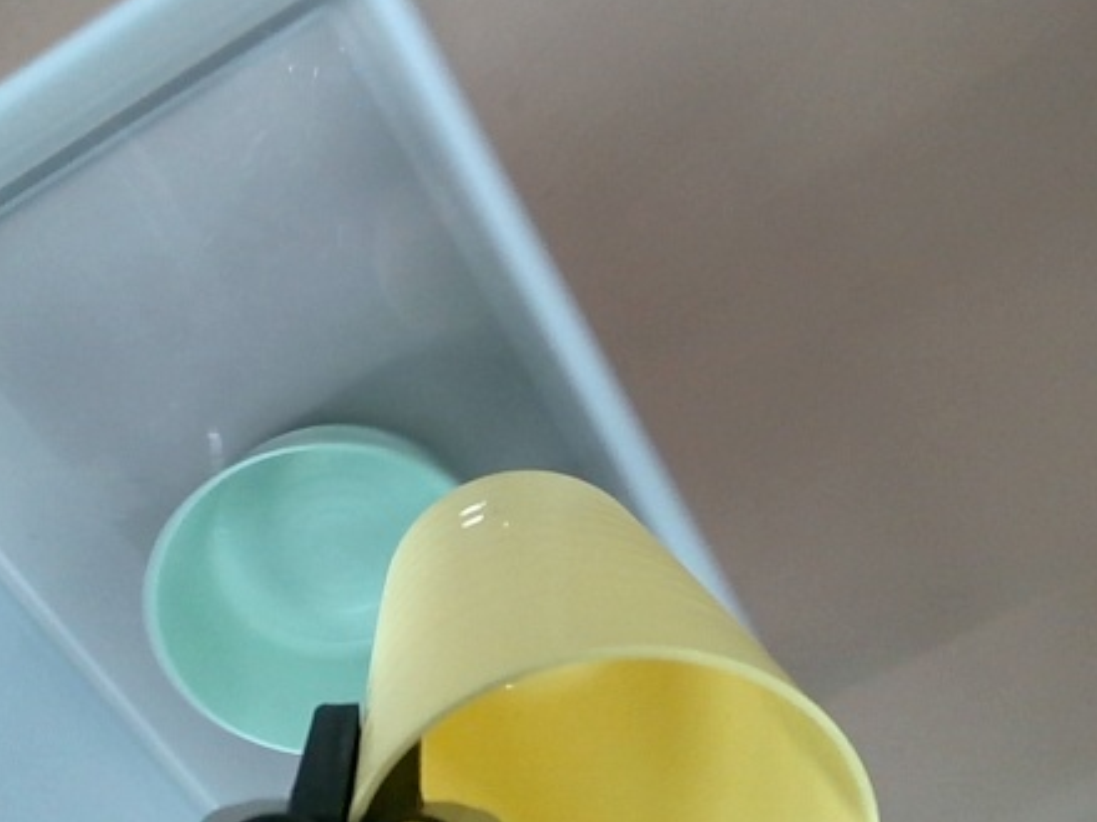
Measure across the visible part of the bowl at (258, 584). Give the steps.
True span ~ 11.6 cm
Edge pixels: (214, 720), (344, 426)
Apparent span = sqrt((344 - 214)**2 + (720 - 426)**2) = 321 px
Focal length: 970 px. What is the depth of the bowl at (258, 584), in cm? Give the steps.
Depth = focal length * true span / apparent span = 970 * 11.6 / 321 = 35.1 cm
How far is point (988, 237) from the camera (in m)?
0.326
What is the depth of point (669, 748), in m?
0.208
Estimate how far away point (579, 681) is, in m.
0.237
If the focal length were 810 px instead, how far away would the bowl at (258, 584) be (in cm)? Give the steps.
Depth = focal length * true span / apparent span = 810 * 11.6 / 321 = 29.3 cm
